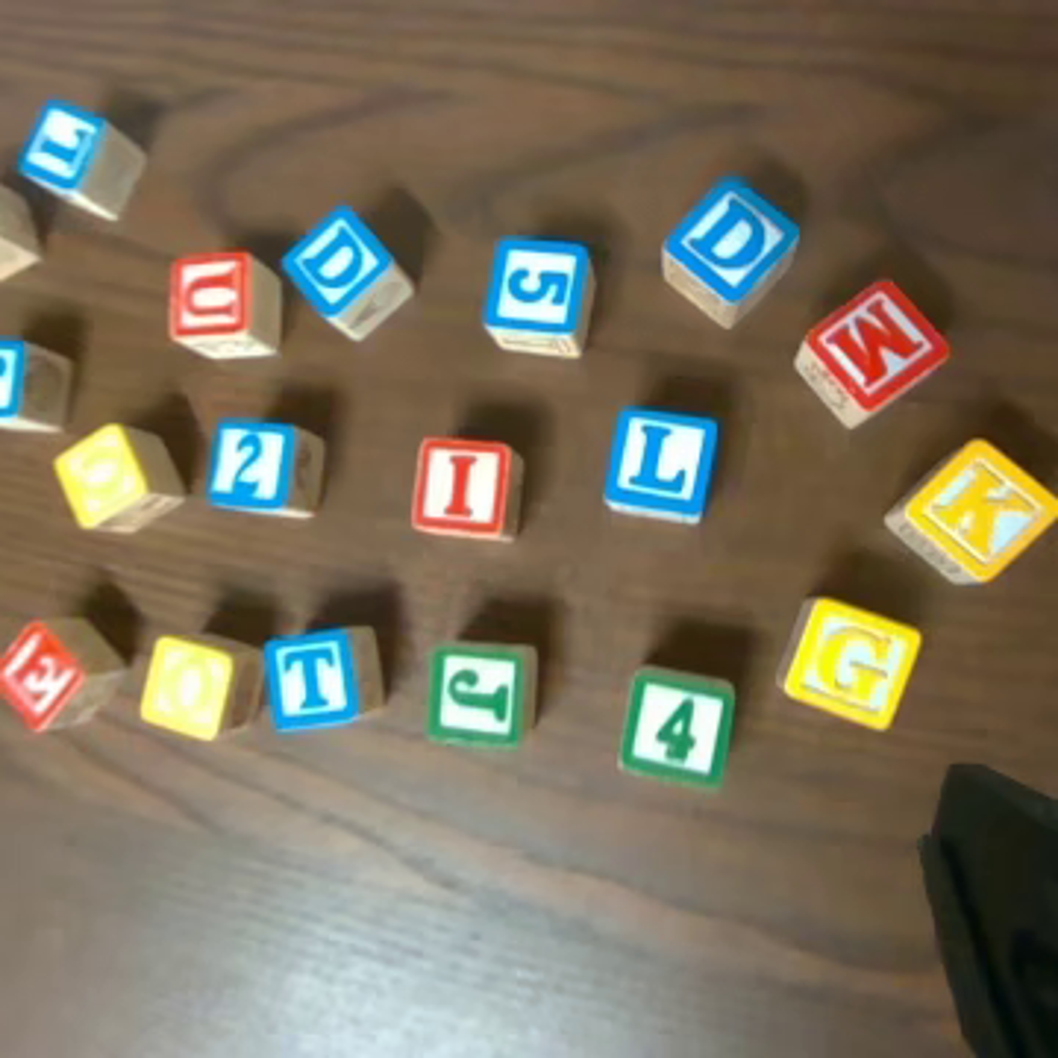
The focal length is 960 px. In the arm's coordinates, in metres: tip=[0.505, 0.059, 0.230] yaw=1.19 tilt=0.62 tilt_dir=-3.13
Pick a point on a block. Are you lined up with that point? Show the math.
Block: at (968, 518)
Going straight down, the gripper lands at: (597, 722)
Offset right in the picture ≈ 0.108 m
Offset up in the picture ≈ 0.061 m
Picture right, in the arm's axes = (cos(yaw), sin(yaw)) = (cos(1.19), sin(1.19)) = (0.372, 0.928)
Picture up, in the arm's axes = (-sin(yaw), cos(yaw)) = (-0.928, 0.372)
Move = offset right × picture right + offset up × picture up = 0.108 × (0.372, 0.928) + 0.061 × (-0.928, 0.372) = (-0.016, 0.123) m
Goal = tip + move = (0.505, 0.059) + (-0.016, 0.123) = (0.489, 0.182) m
Length of the move = √((-0.016)² + 0.123²) = 0.124 m
Lined up (within 0.02 m)? 0.124 ≥ 0.02, so no
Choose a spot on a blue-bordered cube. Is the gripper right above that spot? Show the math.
Blue-bordered cube: at (536, 318)
Going straight down, the gripper lands at: (597, 722)
Offset right in the picture ≈ -0.014 m
Offset up in the picture ≈ 0.130 m
Picture right, in the arm's axes = (cos(yaw), sin(yaw)) = (cos(1.19), sin(1.19)) = (0.372, 0.928)
Picture up, in the arm's axes = (-sin(yaw), cos(yaw)) = (-0.928, 0.372)
Move = offset right × picture right + offset up × picture up = -0.014 × (0.372, 0.928) + 0.130 × (-0.928, 0.372) = (-0.126, 0.035) m
Goal = tip + move = (0.505, 0.059) + (-0.126, 0.035) = (0.379, 0.094) m
Length of the move = √((-0.126)² + 0.035²) = 0.131 m
Lined up (within 0.02 m)? 0.131 ≥ 0.02, so no
